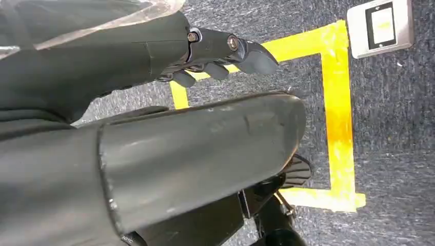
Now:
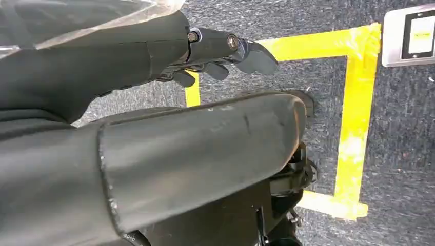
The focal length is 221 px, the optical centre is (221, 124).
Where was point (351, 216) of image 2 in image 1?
[350, 208]
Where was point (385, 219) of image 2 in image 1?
[384, 205]
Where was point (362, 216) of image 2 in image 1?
[361, 206]
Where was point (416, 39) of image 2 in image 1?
[378, 30]
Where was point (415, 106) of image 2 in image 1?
[390, 91]
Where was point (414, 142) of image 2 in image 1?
[396, 125]
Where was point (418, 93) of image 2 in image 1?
[390, 79]
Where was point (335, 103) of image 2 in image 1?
[316, 99]
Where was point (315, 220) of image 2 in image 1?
[317, 217]
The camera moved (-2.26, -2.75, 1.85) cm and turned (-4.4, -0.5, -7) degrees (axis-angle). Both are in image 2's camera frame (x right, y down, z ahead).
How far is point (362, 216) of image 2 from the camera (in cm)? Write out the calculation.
Same point in image 1: (361, 206)
Lens distortion: small
With the camera's turn undone = (361, 206) rotated by (4.4, 0.5, 7) degrees = (350, 204)
Disparity in x = 350 - 362 = -12 px
Pixels from centre = 350 - 221 = 129 px
Depth = (focal length * move right - pixels from centre * move ahead) / disparity = (221 * (-2.26) - 129 * 1.85) / (-12) = (-499.46 - 238.65) / (-12) = -738.11 / (-12) = 61.5 cm
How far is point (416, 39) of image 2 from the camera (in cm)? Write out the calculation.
Same point in image 1: (378, 30)
Lens distortion: small
With the camera's turn undone = (378, 30) rotated by (4.4, 0.5, 7) degrees = (398, 30)
Disparity in x = 398 - 416 = -18 px
Pixels from centre = 398 - 221 = 177 px
Depth = (focal length * move right - pixels from centre * move ahead) / disparity = (221 * (-2.26) - 177 * 1.85) / (-18) = (-499.46 - 327.45) / (-18) = -826.91 / (-18) = 45.9 cm
